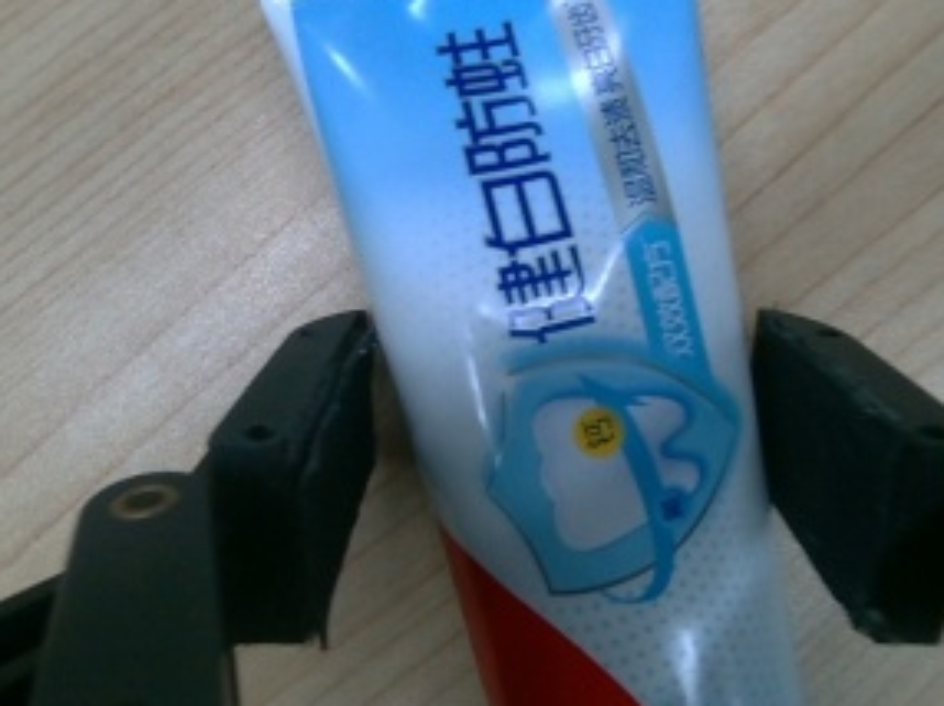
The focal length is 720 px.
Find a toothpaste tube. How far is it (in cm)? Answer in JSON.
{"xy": [493, 47], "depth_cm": 8.9}
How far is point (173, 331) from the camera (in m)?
0.107
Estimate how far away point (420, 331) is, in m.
0.086
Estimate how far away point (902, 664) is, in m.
0.109
